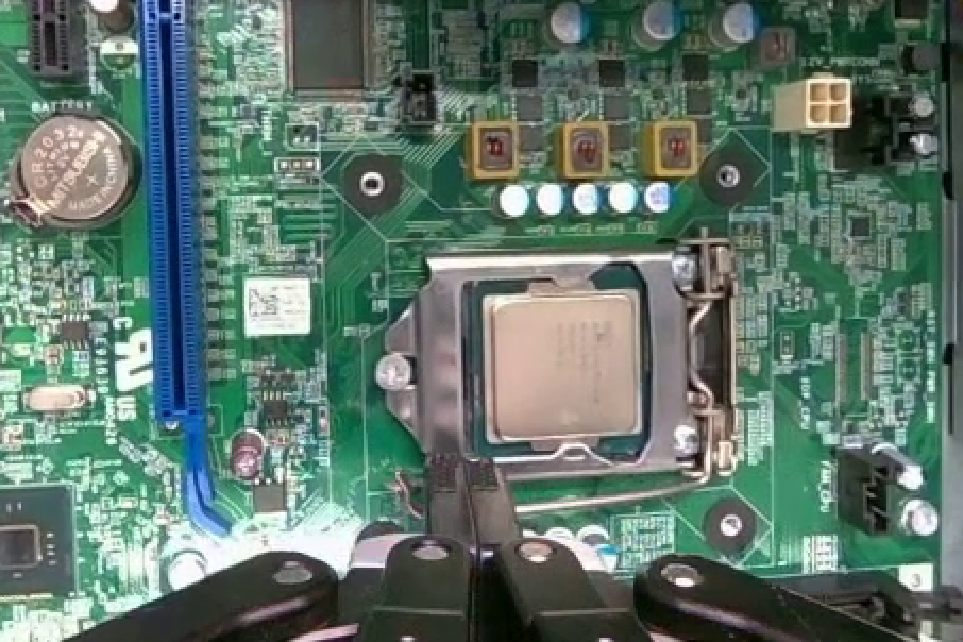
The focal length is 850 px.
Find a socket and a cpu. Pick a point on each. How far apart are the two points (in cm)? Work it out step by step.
Socket: at (689, 343), depth ≈ 17.6 cm
Cpu: at (558, 364), depth ≈ 16.9 cm
Difference across the image ≈ 2.9 cm
Depth difference = 17.6 - 16.9 = 0.7 cm
Total distance = √(difference across the image² + depth difference²) = √(2.9² + 0.7²) = 3.0 cm
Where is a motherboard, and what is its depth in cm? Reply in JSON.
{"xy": [390, 128], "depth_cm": 17.0}
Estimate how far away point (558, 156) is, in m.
0.17
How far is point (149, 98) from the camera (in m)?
0.15
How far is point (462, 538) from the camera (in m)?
0.13
